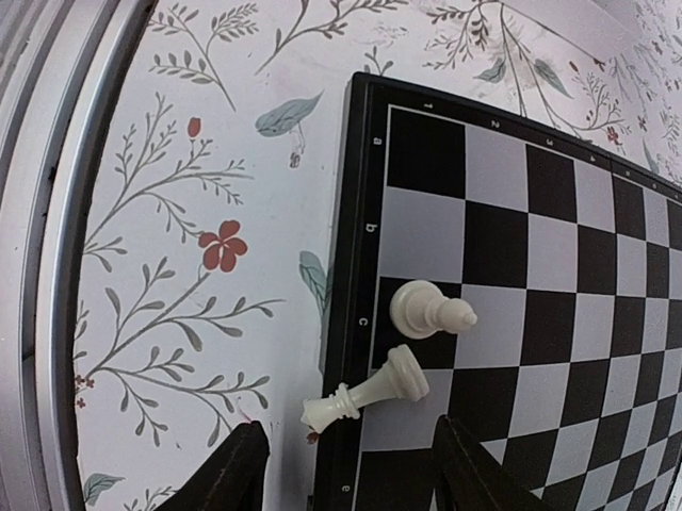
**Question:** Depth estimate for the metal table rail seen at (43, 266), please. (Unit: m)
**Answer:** 0.112m

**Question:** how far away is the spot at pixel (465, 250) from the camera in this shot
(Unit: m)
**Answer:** 0.129m

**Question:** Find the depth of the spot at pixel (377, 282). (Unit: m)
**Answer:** 0.121m

